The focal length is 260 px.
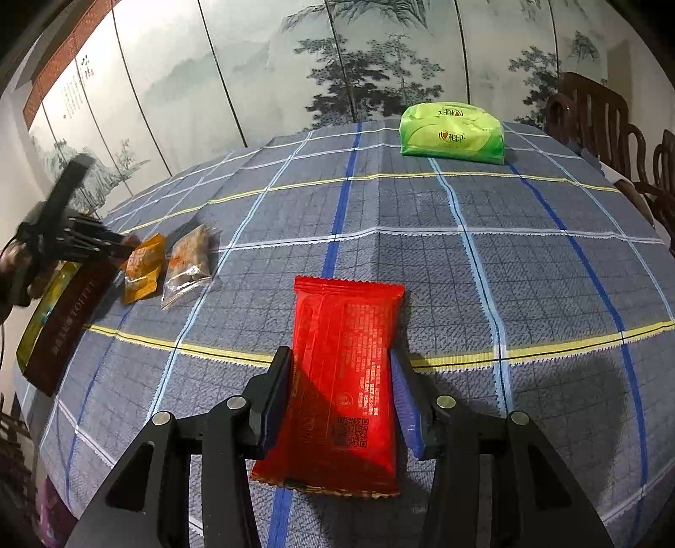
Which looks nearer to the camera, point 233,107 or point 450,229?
point 450,229

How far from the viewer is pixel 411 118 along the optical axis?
0.868ft

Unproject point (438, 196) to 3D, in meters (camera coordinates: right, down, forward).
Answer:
(0.093, -0.084, 0.221)

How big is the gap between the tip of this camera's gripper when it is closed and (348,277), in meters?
0.062

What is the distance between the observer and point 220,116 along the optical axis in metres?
0.879

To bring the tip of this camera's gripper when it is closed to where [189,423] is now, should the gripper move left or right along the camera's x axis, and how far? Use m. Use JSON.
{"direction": "left", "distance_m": 0.051}

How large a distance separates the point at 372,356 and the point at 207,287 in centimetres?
15.5

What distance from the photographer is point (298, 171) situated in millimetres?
328

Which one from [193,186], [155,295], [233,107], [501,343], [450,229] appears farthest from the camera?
[233,107]

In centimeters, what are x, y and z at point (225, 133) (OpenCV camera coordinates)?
(-51.1, -68.8, 94.4)

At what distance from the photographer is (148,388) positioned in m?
0.140

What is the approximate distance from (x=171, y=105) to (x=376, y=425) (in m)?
1.400

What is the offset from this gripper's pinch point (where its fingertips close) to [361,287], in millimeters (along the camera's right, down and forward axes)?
(11, -36, 12)

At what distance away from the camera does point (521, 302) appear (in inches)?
5.14

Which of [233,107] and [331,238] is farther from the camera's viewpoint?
[233,107]

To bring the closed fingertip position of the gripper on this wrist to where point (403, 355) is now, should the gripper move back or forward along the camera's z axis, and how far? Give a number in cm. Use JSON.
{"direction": "back", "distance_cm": 1.9}

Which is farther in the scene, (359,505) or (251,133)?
(251,133)

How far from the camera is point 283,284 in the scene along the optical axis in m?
0.182

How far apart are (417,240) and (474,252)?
4.3 cm

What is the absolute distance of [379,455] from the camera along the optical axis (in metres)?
0.088

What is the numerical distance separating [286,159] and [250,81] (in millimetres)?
775

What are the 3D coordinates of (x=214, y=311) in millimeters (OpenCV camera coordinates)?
(-92, 19, 178)

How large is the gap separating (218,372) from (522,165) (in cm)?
39.3

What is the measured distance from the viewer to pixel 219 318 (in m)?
0.172

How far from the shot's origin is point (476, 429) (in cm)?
6.0

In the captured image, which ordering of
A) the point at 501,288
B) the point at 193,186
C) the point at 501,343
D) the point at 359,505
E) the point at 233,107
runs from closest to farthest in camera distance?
the point at 359,505 < the point at 501,343 < the point at 501,288 < the point at 193,186 < the point at 233,107

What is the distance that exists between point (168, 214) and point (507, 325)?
46.9cm
